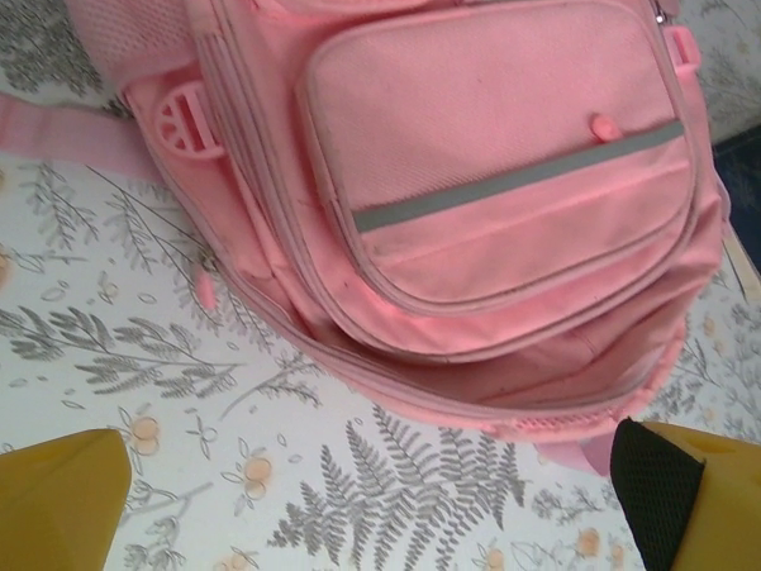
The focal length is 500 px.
Operator: Is the pink buckle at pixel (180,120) lost if only the left half of the frame is kept?
Robot: No
Operator: From the viewpoint of someone looking out from the camera, is the pink buckle on their left or right?
Robot: Left
